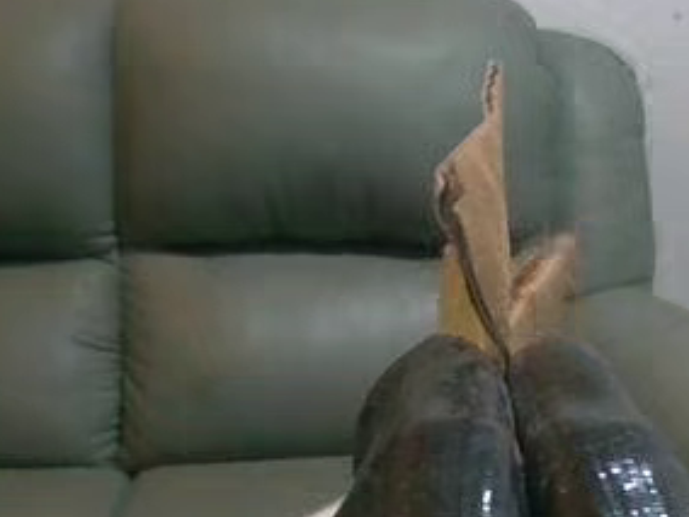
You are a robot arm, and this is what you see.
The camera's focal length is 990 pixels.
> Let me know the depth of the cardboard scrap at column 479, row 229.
By my estimate, the cardboard scrap at column 479, row 229 is 0.100 metres from the camera.
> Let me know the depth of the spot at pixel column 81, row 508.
By my estimate, the spot at pixel column 81, row 508 is 1.001 metres from the camera.
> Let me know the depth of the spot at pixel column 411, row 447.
By my estimate, the spot at pixel column 411, row 447 is 0.070 metres from the camera.
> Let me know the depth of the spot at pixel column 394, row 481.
By my estimate, the spot at pixel column 394, row 481 is 0.067 metres from the camera.
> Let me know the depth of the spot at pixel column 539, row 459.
By my estimate, the spot at pixel column 539, row 459 is 0.071 metres from the camera.
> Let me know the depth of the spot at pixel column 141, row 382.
By my estimate, the spot at pixel column 141, row 382 is 1.142 metres from the camera.
